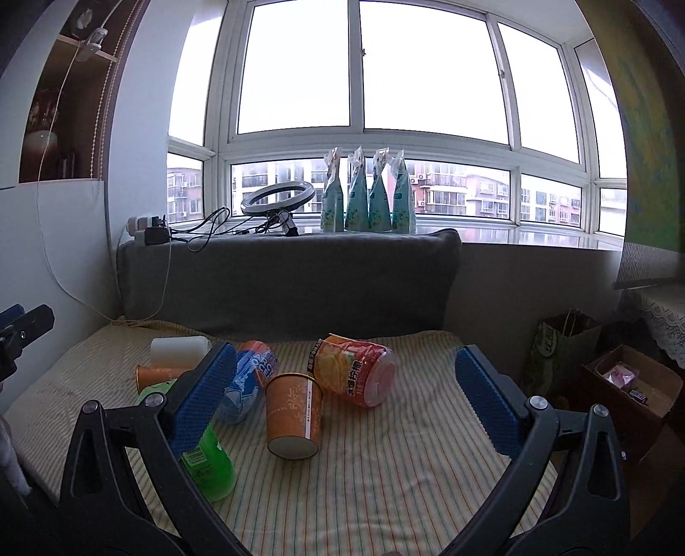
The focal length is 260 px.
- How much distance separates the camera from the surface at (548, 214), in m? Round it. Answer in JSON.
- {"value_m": 1.23}
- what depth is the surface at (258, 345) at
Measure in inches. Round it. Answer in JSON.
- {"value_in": 14}
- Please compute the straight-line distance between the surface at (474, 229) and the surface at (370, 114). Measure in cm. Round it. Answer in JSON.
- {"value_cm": 78}
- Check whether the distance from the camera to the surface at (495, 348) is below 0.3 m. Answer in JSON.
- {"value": false}
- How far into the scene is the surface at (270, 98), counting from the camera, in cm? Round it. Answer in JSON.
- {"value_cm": 112}
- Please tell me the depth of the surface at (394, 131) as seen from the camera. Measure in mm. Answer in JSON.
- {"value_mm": 1164}
